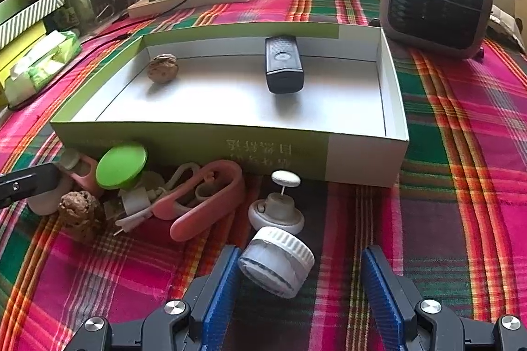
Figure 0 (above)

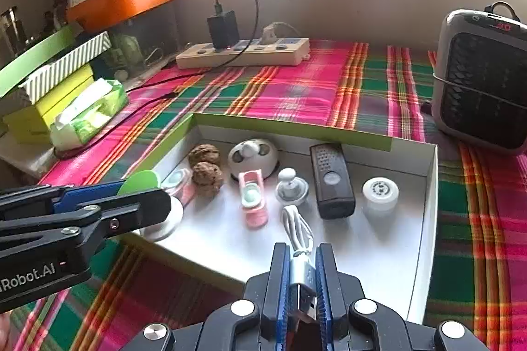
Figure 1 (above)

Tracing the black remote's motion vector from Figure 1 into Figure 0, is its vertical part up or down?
Up
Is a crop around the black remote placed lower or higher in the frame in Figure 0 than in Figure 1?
Higher
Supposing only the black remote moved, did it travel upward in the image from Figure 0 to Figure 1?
No
